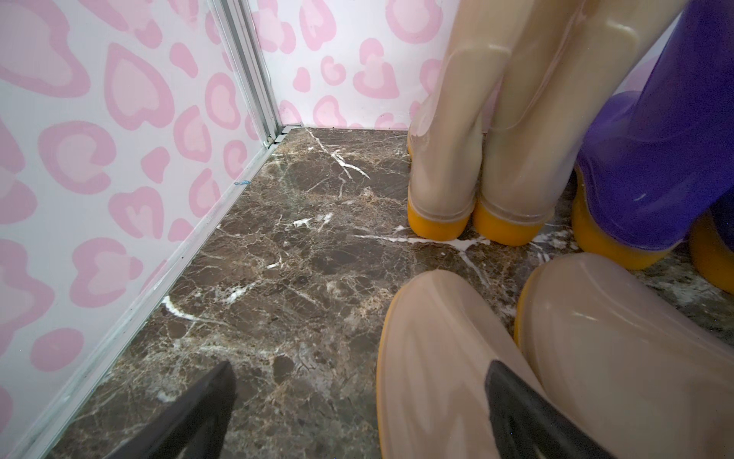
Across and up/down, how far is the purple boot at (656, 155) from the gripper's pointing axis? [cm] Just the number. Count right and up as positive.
(18.9, 5.4)
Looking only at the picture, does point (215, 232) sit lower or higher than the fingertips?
higher
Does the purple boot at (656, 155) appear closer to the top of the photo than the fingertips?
yes
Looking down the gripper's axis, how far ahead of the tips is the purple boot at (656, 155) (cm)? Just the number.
10.2
